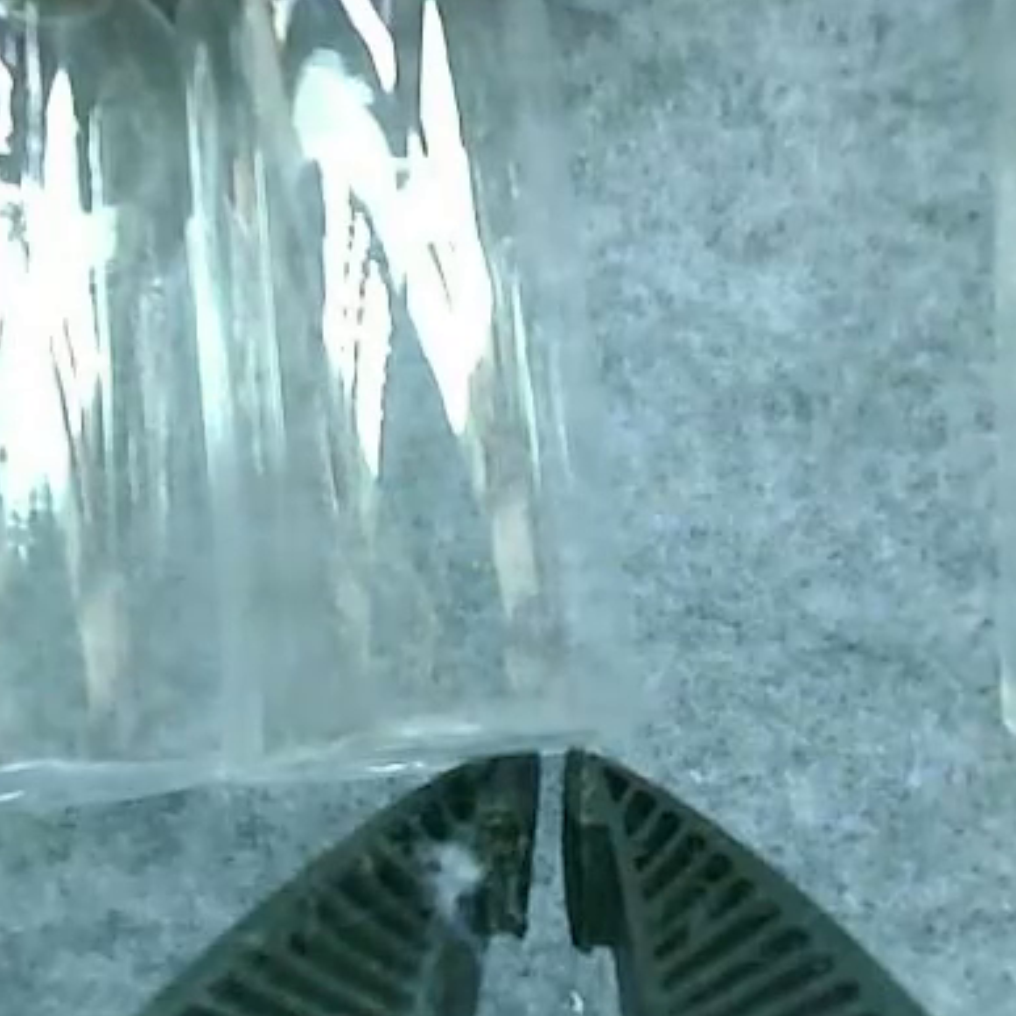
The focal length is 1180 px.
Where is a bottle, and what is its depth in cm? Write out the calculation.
Position in the image: (400, 374)
Edge pixels: (205, 358), (581, 321)
Size in pixels = sqrt((581 - 205)^2 + (358 - 321)^2) = 378 px
Real size ≈ 4.7 cm
Distance = focal length * real size / size in pixels = 1180 * 4.7 / 378 = 14.7 cm
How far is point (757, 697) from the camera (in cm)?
13.8
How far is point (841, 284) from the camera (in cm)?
14.5
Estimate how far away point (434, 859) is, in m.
0.106
